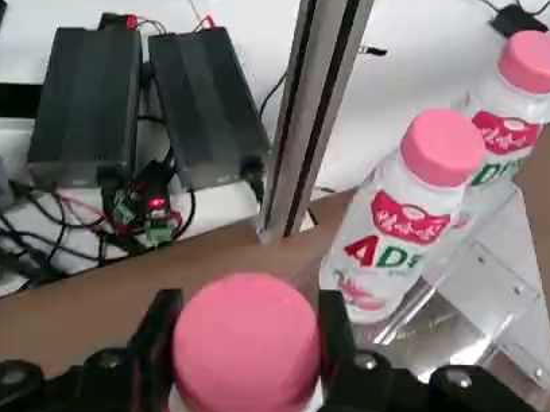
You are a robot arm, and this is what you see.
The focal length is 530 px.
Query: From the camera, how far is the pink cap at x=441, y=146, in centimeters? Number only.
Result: 26.4
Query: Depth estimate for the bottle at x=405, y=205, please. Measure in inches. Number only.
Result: 11.2
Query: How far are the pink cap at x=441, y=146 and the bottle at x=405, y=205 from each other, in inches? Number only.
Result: 1.6
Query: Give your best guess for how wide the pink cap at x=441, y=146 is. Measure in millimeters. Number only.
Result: 39
